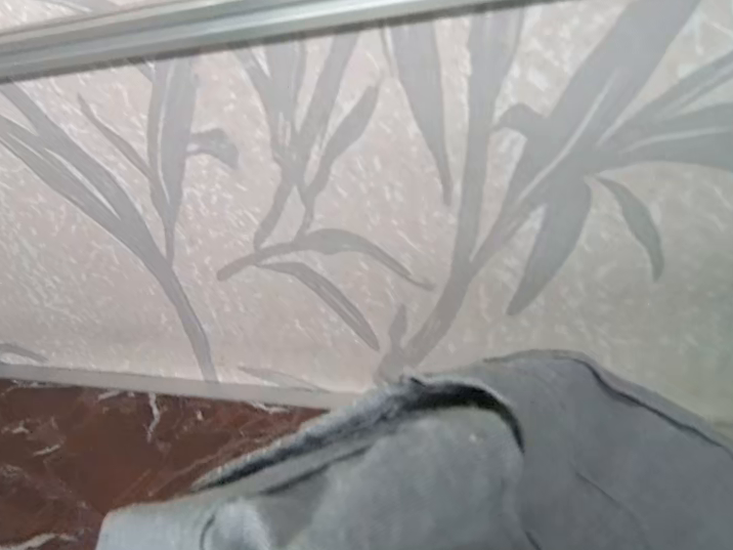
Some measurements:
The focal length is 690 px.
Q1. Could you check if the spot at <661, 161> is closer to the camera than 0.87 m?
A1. yes

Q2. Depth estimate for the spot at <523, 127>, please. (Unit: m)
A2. It's about 0.511 m away.

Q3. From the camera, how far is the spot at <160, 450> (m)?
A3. 0.703 m, roughly.

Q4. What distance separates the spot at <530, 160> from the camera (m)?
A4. Estimated at 0.527 m.

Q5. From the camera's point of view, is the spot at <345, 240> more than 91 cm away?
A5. no

